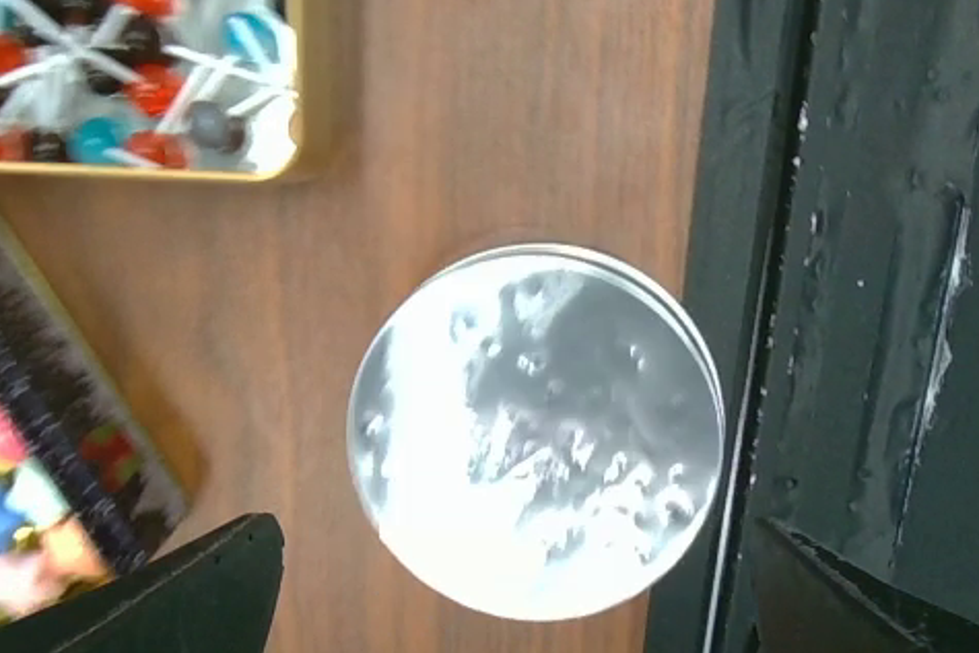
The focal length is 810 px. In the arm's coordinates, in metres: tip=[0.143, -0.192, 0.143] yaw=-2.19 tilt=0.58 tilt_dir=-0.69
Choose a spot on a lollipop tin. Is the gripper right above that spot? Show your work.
Lollipop tin: pixel (112, 33)
Where the gripper would land: (511, 472)
Gap right in the picture ≈ -0.116 m
Gap up in the picture ≈ 0.105 m
Picture right, in the arm's axes = (cos(yaw), sin(yaw)) = (cos(-2.19), sin(-2.19)) = (-0.580, -0.814)
Picture up, in the arm's axes = (-sin(yaw), cos(yaw)) = (0.814, -0.580)
Move = gap right × picture right + gap up × picture up = -0.116 × (-0.580, -0.814) + 0.105 × (0.814, -0.580) = (0.153, 0.034) m
New position = tip + move = (0.143, -0.192) + (0.153, 0.034) = (0.296, -0.158) m
Distance to move = √(0.153² + 0.034²) = 0.157 m
Lined up (within 0.02 m)? 0.157 ≥ 0.02, so no
